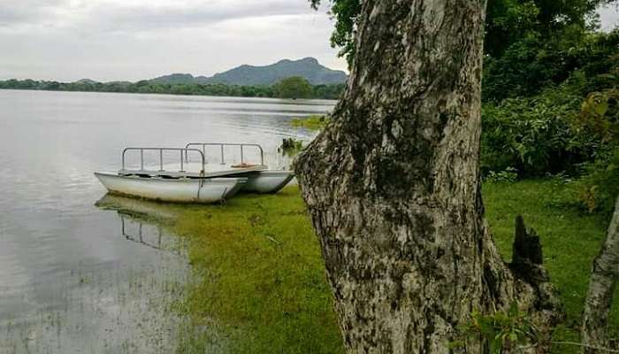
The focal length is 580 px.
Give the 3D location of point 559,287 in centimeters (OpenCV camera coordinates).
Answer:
(348, 154, 806)

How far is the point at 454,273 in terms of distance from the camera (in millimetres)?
3135

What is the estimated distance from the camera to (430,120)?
10.1ft

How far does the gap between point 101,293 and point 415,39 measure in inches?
328

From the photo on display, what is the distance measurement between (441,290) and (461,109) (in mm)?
983

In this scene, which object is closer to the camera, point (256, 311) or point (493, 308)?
point (493, 308)

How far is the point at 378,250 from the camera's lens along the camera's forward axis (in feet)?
10.3

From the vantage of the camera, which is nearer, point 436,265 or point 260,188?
point 436,265

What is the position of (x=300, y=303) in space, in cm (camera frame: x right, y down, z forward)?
(-14, 185, 851)

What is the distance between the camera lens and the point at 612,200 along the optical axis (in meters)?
8.40

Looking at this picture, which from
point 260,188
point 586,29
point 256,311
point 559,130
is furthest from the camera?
point 586,29

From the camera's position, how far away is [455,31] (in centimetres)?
310

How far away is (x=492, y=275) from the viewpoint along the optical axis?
3684 millimetres

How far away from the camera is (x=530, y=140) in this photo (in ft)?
51.2

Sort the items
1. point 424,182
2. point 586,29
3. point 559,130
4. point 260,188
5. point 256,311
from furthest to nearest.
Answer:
point 586,29 → point 260,188 → point 559,130 → point 256,311 → point 424,182

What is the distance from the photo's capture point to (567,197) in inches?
516

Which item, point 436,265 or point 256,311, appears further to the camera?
point 256,311

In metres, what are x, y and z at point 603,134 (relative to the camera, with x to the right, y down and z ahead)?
(1.56, -0.22, 3.07)

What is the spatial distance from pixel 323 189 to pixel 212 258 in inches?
336

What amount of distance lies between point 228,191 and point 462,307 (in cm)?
1409

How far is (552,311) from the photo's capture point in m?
4.05

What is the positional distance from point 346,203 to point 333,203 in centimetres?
9

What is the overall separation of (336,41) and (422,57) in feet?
83.0
